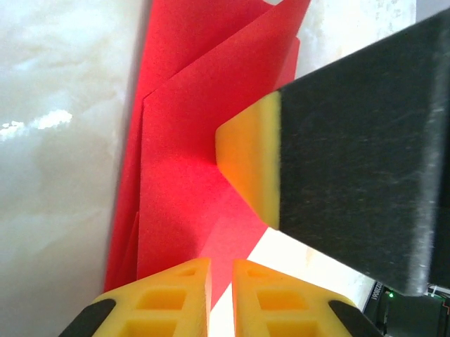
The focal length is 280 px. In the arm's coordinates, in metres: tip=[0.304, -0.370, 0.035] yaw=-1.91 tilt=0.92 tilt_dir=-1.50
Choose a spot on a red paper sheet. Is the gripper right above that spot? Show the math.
Red paper sheet: pixel (218, 54)
Spot straight below the gripper: (185, 256)
Gap right in the image ≈ 0.017 m
Gap up in the image ≈ 0.077 m
Image right, in the arm's axes = (cos(yaw), sin(yaw)) = (cos(-1.91), sin(-1.91)) = (-0.333, -0.943)
Image up, in the arm's axes = (-sin(yaw), cos(yaw)) = (0.943, -0.333)
Move = gap right × image right + gap up × image up = 0.017 × (-0.333, -0.943) + 0.077 × (0.943, -0.333) = (0.067, -0.042) m
Goal = tip + move = (0.304, -0.370) + (0.067, -0.042) = (0.371, -0.412) m
Length of the move = √(0.067² + (-0.042)²) = 0.079 m
Lined up (within 0.02 m)? 0.079 ≥ 0.02, so no
